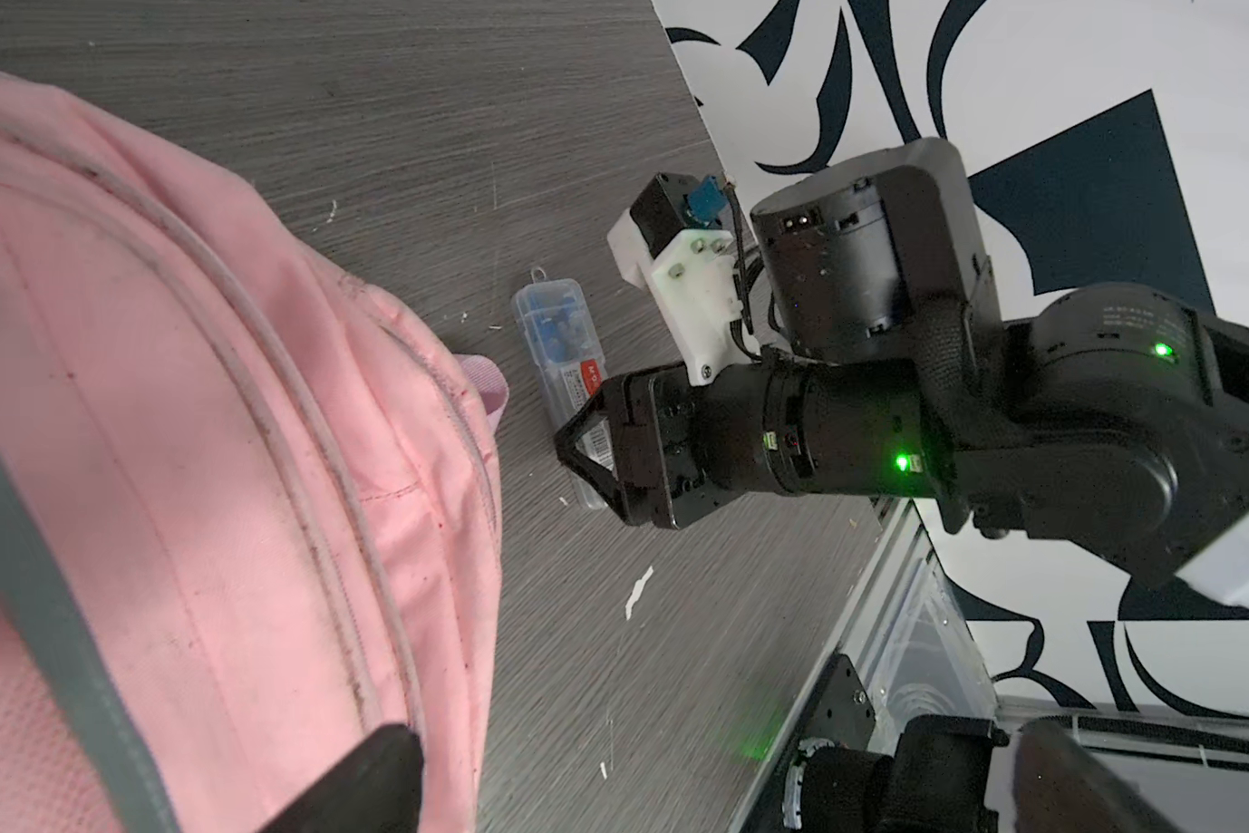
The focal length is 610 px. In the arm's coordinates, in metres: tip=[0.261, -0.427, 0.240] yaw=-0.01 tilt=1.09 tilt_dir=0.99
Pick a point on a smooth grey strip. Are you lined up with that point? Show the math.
Smooth grey strip: at (1, 508)
Going straight down, the gripper lands at: (288, 716)
Error right in the image ≈ -0.087 m
Error up in the image ≈ 0.042 m
Image right, in the arm's axes = (cos(yaw), sin(yaw)) = (cos(-0.01), sin(-0.01)) = (1.000, -0.010)
Image up, in the arm's axes = (-sin(yaw), cos(yaw)) = (0.010, 1.000)
Move = error right × image right + error up × image up = -0.087 × (1.000, -0.010) + 0.042 × (0.010, 1.000) = (-0.087, 0.043) m
Goal = tip + move = (0.261, -0.427) + (-0.087, 0.043) = (0.174, -0.384) m
Length of the move = √((-0.087)² + 0.043²) = 0.097 m
Lined up (within 0.02 m)? 0.097 ≥ 0.02, so no
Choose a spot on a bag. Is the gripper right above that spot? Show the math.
Bag: at (158, 466)
Going straight down, the gripper lands at: (288, 716)
Error right in the image ≈ -0.066 m
Error up in the image ≈ 0.056 m
Image right, in the arm's axes = (cos(yaw), sin(yaw)) = (cos(-0.01), sin(-0.01)) = (1.000, -0.010)
Image up, in the arm's axes = (-sin(yaw), cos(yaw)) = (0.010, 1.000)
Move = error right × image right + error up × image up = -0.066 × (1.000, -0.010) + 0.056 × (0.010, 1.000) = (-0.065, 0.057) m
Goal = tip + move = (0.261, -0.427) + (-0.065, 0.057) = (0.196, -0.370) m
Length of the move = √((-0.065)² + 0.057²) = 0.086 m
Lined up (within 0.02 m)? 0.086 ≥ 0.02, so no
